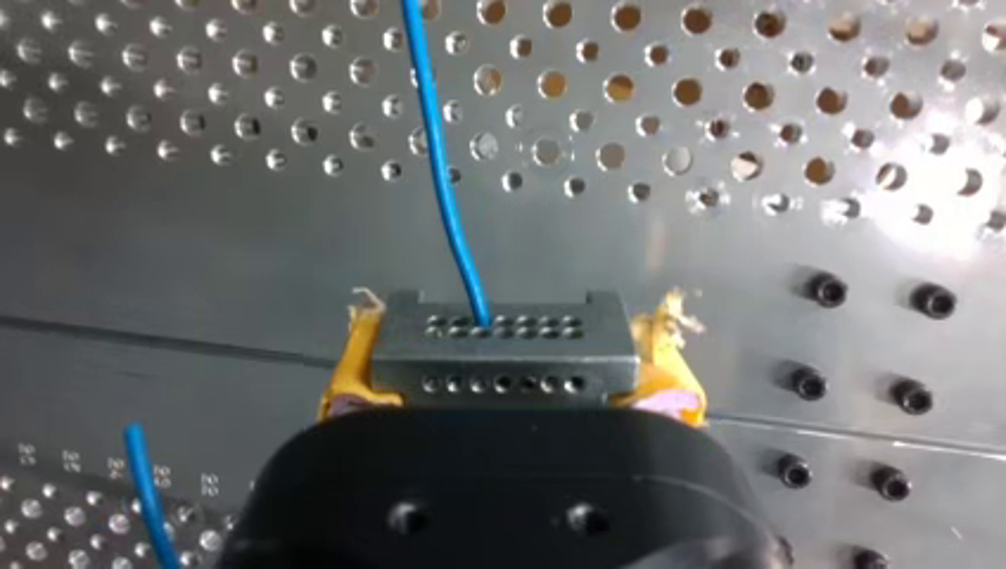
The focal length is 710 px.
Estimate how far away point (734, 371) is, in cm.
22.7
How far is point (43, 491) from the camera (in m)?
0.29
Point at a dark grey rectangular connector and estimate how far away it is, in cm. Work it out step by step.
Location: (554, 356)
Endpoints: (376, 349), (634, 349)
Apparent span = 634 - 376 = 258 px
Real span: about 4.2 cm
Depth = focal length * real span / apparent span = 710 * 4.2 / 258 = 11.6 cm
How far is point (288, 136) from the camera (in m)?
0.23
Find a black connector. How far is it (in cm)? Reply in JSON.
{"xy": [933, 302], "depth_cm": 21.0}
